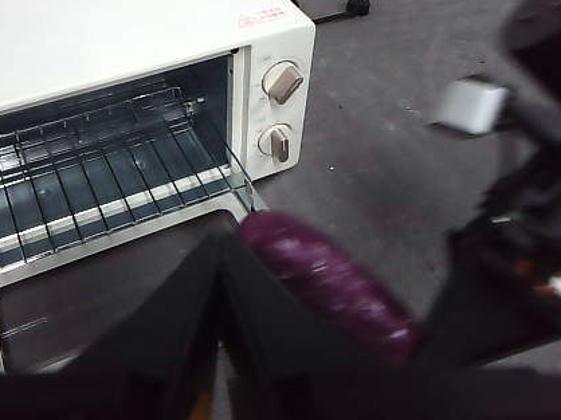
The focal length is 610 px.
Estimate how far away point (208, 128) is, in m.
0.642
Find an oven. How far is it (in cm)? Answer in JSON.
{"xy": [47, 22], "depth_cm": 52.0}
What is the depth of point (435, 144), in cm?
70.7
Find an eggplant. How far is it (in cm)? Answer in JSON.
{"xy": [329, 285], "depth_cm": 23.4}
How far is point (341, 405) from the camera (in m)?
0.053
